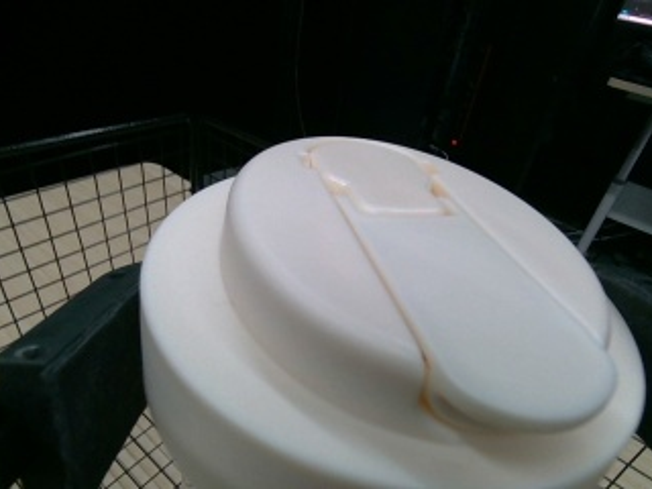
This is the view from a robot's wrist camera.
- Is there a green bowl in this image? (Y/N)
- N
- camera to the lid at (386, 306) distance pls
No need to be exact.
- 59 millimeters
